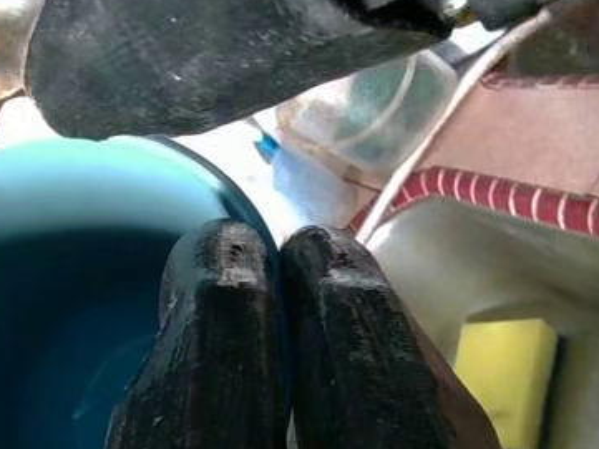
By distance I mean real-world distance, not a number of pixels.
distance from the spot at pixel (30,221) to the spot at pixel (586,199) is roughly 28.3 cm
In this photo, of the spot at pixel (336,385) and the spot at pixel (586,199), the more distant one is the spot at pixel (586,199).
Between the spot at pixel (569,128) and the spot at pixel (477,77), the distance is 13.3 cm.
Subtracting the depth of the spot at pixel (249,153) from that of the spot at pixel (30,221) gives -38.6 cm.
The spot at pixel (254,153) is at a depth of 52.0 cm.
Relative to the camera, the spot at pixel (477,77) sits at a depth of 50.0 cm.
